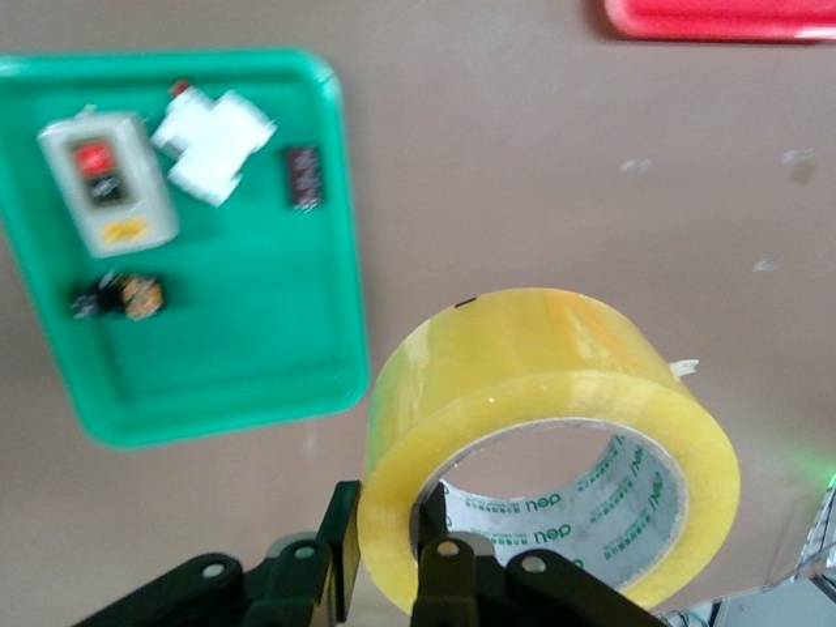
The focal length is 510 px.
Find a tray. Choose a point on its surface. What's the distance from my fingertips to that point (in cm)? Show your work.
Where the fingertips would meet: pixel (390, 510), depth ≈ 16.4 cm
Tray: pixel (256, 342), depth ≈ 50.0 cm
Forward = object depth - fingertip depth = 50.0 - 16.4 = 33.6 cm
Right of the fingertips ≈ -15.3 cm
Down from the fingertips ≈ -3.9 cm
Straight-line distance = √(forward² + right² + down²) = √(33.6² + (-15.3)² + (-3.9)²) = 37.1 cm
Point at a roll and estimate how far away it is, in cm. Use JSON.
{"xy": [512, 359], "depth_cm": 13.0}
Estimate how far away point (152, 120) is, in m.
0.40
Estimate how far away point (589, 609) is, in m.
0.09
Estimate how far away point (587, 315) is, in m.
0.15
